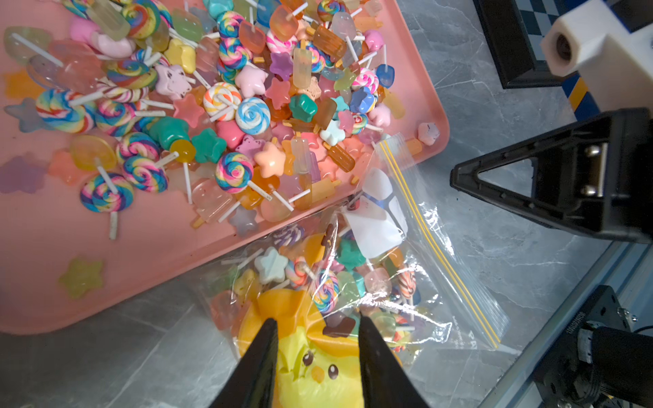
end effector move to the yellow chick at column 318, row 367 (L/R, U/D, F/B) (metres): left: 0.001, down: 0.045, forward: 0.011
